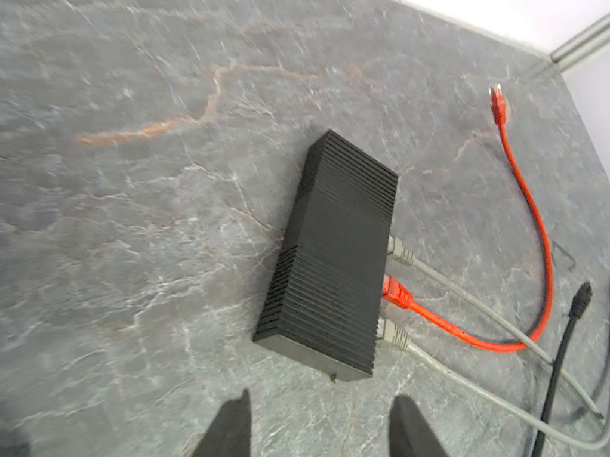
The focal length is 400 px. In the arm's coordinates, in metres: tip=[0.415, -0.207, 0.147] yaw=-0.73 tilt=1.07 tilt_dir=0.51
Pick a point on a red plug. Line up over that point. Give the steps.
Red plug: pixel (396, 292)
Going straight down, the gripper lands at: (165, 434)
Offset right in the image ~ 0.136 m
Offset up in the image ~ 0.079 m
Image right, in the arm's axes = (cos(yaw), sin(yaw)) = (cos(-0.73), sin(-0.73)) = (0.745, -0.667)
Image up, in the arm's axes = (-sin(yaw), cos(yaw)) = (0.667, 0.745)
Move = offset right * image right + offset up * image up = 0.136 * (0.745, -0.667) + 0.079 * (0.667, 0.745) = (0.154, -0.032) m
Target = tip + move = (0.415, -0.207) + (0.154, -0.032) = (0.569, -0.239) m
Distance to move = sqrt(0.154**2 + (-0.032)**2) = 0.157 m
Lined up before the move (within 0.02 m)? 0.157 >= 0.02, so no
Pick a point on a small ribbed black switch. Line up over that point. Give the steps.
Small ribbed black switch: pixel (330, 256)
Going straight down, the gripper lands at: (165, 434)
Offset right in the image ~ 0.076 m
Offset up in the image ~ 0.089 m
Image right, in the arm's axes = (cos(yaw), sin(yaw)) = (cos(-0.73), sin(-0.73)) = (0.745, -0.667)
Image up, in the arm's axes = (-sin(yaw), cos(yaw)) = (0.667, 0.745)
Move = offset right * image right + offset up * image up = 0.076 * (0.745, -0.667) + 0.089 * (0.667, 0.745) = (0.116, 0.016) m
Target = tip + move = (0.415, -0.207) + (0.116, 0.016) = (0.531, -0.191) m
Distance to move = sqrt(0.116**2 + 0.016**2) = 0.117 m
Lined up before the move (within 0.02 m)? 0.117 >= 0.02, so no
